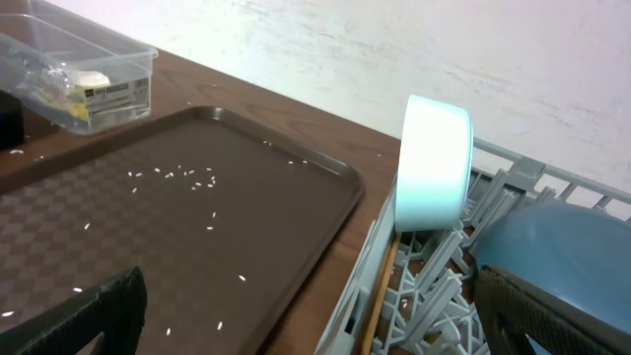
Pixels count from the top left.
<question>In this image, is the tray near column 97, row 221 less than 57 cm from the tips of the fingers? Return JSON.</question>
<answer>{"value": true}</answer>
